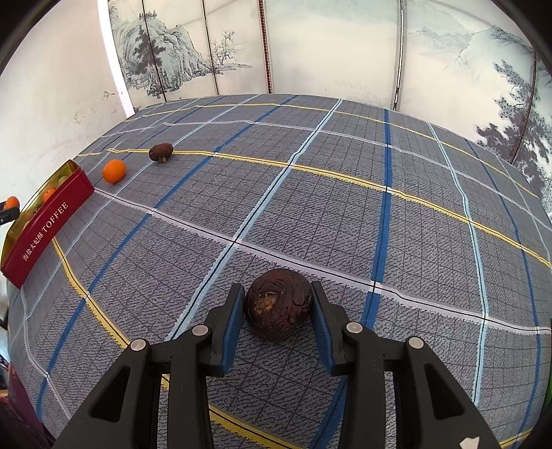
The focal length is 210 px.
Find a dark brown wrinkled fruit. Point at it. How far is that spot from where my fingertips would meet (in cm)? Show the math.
Where the fingertips would meet: pixel (276, 293), depth ≈ 12.9 cm
Dark brown wrinkled fruit: pixel (278, 304), depth ≈ 9.8 cm
Forward = object depth − fingertip depth = 9.8 − 12.9 = -3.1 cm
Right of the fingertips ≈ 0.1 cm
Down from the fingertips ≈ -0.3 cm
Distance = √(forward² + right² + down²) = √((-3.1)² + 0.1² + (-0.3)²) = 3.1 cm
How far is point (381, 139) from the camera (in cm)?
25.8
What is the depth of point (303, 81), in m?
0.649
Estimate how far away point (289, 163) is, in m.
0.221
